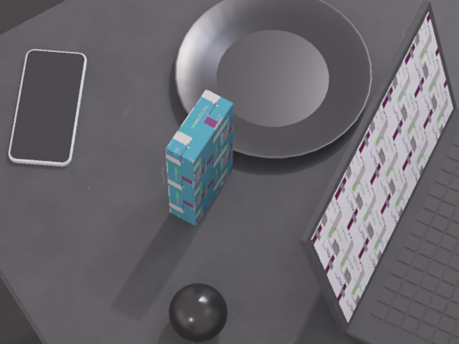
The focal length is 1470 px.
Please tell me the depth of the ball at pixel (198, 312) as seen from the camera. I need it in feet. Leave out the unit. 5.3
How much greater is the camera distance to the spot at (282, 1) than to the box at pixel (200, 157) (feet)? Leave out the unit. 0.8
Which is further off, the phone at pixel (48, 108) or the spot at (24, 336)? spot at (24, 336)
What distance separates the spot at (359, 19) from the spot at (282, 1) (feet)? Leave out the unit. 0.3
